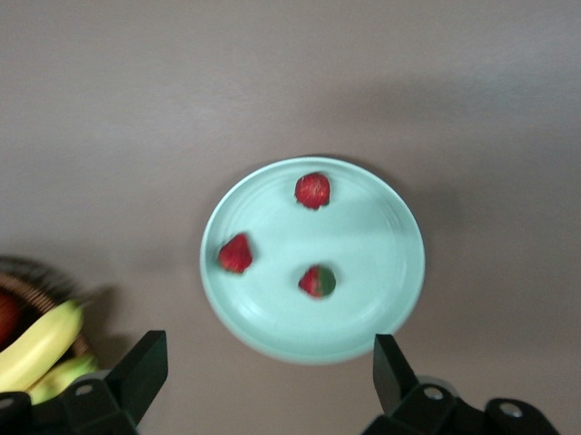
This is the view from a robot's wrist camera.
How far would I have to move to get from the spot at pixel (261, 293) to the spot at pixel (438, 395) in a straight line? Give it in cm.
approx. 25.8 centimetres
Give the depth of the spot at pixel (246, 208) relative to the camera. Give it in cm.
approx. 32.1 centimetres
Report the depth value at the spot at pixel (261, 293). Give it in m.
approx. 0.349 metres
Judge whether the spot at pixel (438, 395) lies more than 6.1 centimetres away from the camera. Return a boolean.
true
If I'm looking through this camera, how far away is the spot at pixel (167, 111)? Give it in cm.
approx. 30.8 centimetres
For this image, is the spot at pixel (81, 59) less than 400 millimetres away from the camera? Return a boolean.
true
